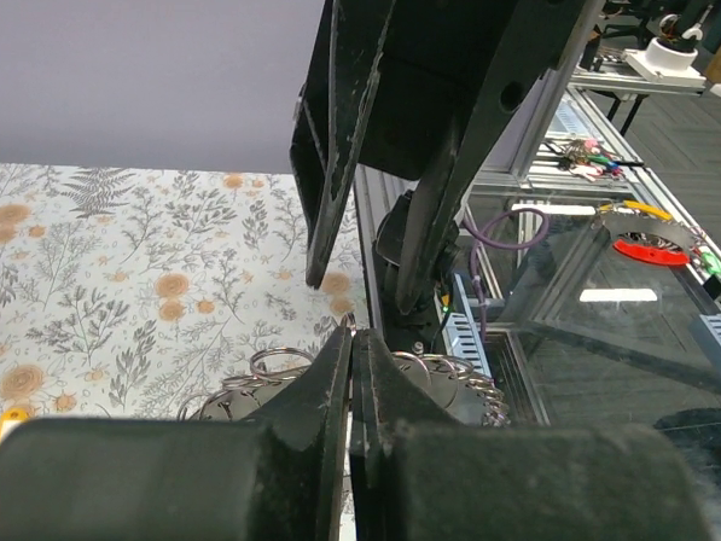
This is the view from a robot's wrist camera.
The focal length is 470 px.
What's nearer the camera in this picture, the point at [673, 102] or the point at [284, 226]? Answer: the point at [284, 226]
What margin of depth does the point at [157, 156] have over the point at [395, 97] in cm? Answer: 58.7 cm
For the point at [131, 176] and the point at [475, 314], whose distance to the camera is larger? Answer: the point at [131, 176]
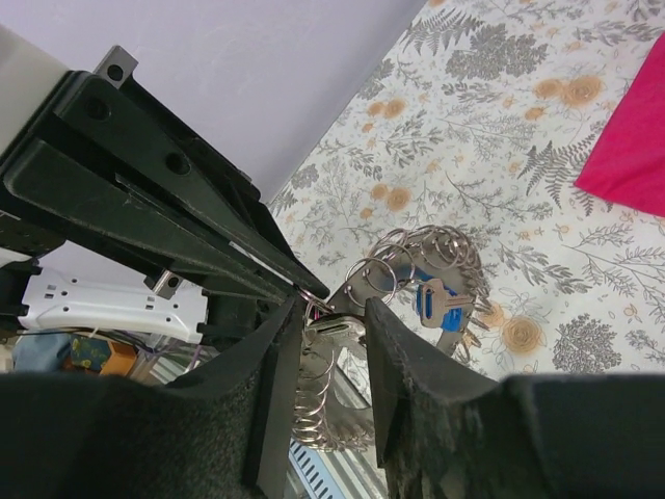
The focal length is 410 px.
What's nearer the camera in this picture, the point at [612, 201] or the point at [346, 122]? Answer: the point at [612, 201]
What margin of depth does the point at [297, 162] have over the point at [394, 271] in cm? Answer: 63.8 cm
For the point at [300, 89] and the point at [566, 305], whose distance to the camera is larger? Answer: the point at [300, 89]
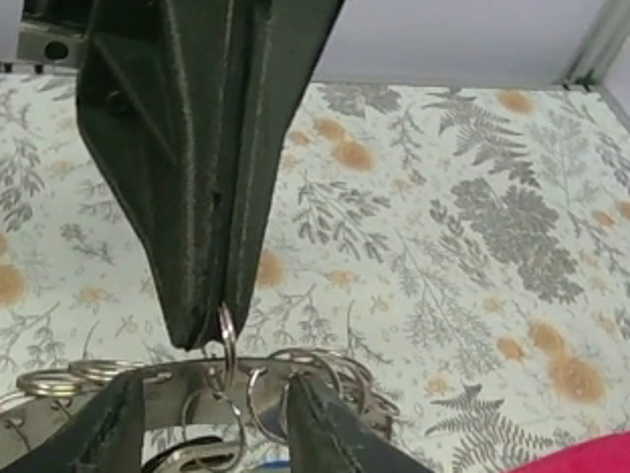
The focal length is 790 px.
What's nearer the camera in this picture, the point at [374, 463] or the point at [136, 53]? Answer: the point at [374, 463]
What margin of depth does the point at [416, 5] have over the point at [158, 233] in cm? Answer: 71.4 cm
For the point at [352, 207] and the point at [392, 110], whose distance to the camera is larger? Answer: the point at [392, 110]
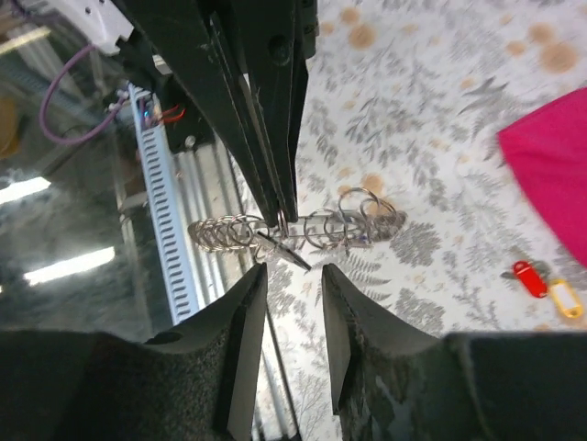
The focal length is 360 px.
What's nearer the camera in this picture, the point at [156, 174] or the point at [281, 390]? Answer: the point at [281, 390]
For the point at [496, 64] and the point at [249, 21], whose distance to the camera is larger? Answer: the point at [496, 64]
